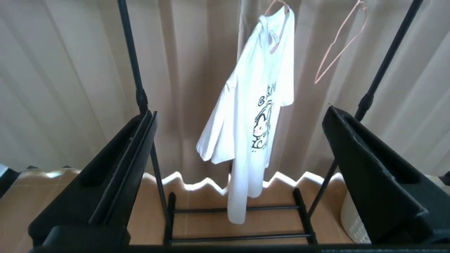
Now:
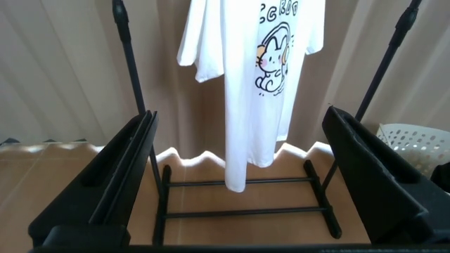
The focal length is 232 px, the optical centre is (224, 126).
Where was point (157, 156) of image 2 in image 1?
[163, 179]
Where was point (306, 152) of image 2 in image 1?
[296, 181]
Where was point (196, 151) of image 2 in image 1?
[198, 177]
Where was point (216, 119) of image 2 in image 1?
hidden
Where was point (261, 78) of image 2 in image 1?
[254, 141]
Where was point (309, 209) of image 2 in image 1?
[295, 235]
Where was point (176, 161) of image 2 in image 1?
[180, 187]
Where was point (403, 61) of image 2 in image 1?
[376, 112]
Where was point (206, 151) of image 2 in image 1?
[207, 178]
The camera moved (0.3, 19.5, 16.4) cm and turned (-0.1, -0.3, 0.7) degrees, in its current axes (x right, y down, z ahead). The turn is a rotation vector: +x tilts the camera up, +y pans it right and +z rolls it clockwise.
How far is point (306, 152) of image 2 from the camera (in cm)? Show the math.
Same point in image 1: (296, 181)
Lens distortion: small
Without the rotation = (296, 181) rotated by (0.1, 0.3, -0.7) degrees = (298, 180)
Shift in y = 180 - 152 = 28 px
Pixels from centre = 180 - 126 = 54 px
Depth = (focal length * move down - pixels from centre * move ahead) / shift = (232 * 19.5 - 54 * 16.4) / 28 = (4524 - 885.6) / 28 = 3638.4 / 28 = 129.9 cm
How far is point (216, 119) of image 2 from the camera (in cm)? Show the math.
Same point in image 1: hidden, so can't triangulate
Depth by eye ≈ 114.8 cm
